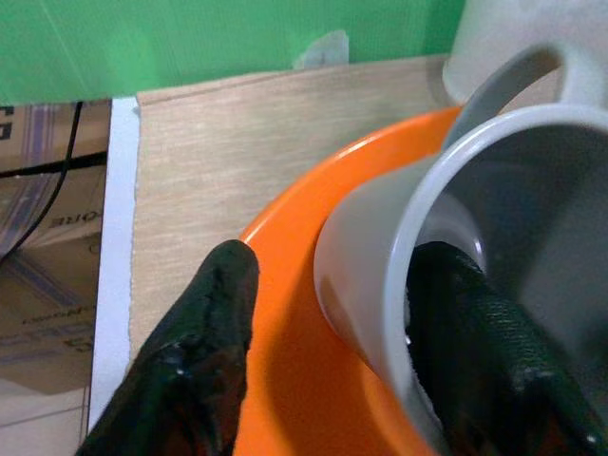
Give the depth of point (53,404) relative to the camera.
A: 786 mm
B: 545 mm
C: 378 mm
A
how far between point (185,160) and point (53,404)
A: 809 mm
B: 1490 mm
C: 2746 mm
A
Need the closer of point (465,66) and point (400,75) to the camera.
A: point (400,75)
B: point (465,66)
B
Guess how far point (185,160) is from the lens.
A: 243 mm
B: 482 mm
A
